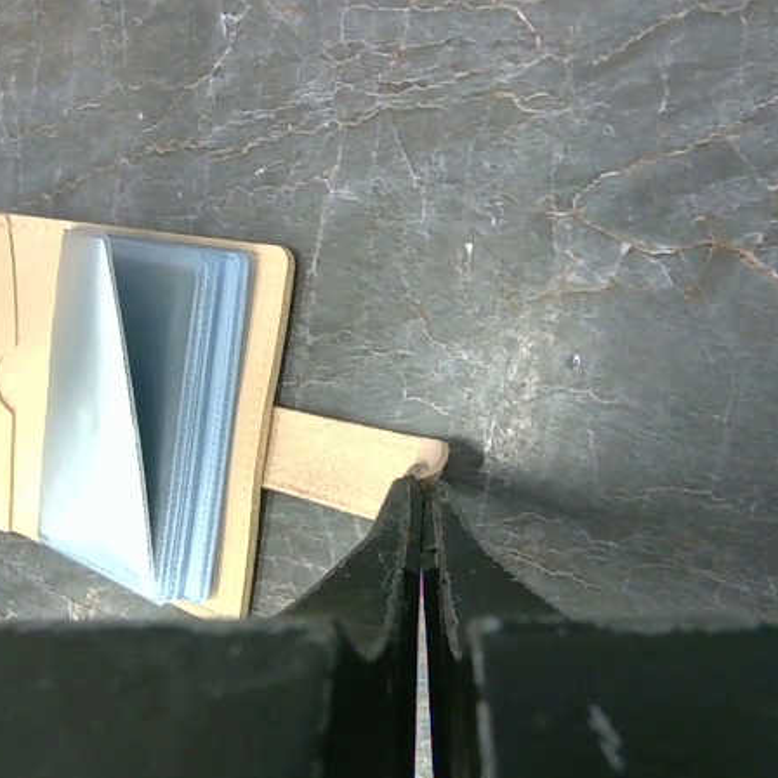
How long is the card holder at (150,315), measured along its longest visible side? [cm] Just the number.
9.9

